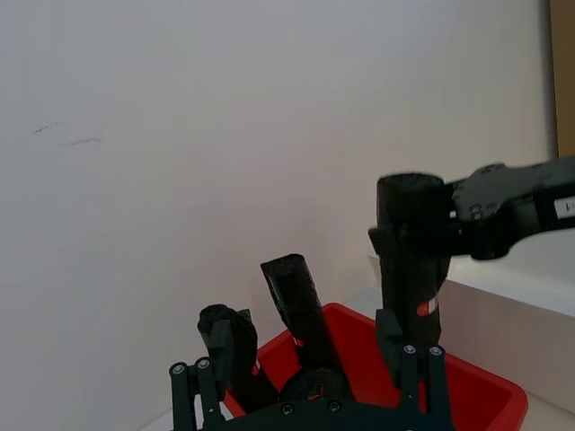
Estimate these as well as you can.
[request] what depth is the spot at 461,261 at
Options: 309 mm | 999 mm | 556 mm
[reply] 556 mm
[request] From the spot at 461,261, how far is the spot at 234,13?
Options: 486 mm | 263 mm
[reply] 486 mm
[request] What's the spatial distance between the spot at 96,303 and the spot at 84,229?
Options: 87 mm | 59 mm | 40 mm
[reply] 87 mm
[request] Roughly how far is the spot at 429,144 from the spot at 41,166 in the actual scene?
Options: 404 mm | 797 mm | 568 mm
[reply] 568 mm
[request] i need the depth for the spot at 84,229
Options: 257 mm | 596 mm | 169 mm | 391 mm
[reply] 391 mm
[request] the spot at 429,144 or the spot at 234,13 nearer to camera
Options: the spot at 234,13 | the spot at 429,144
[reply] the spot at 234,13
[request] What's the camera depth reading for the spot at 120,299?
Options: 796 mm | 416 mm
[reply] 416 mm
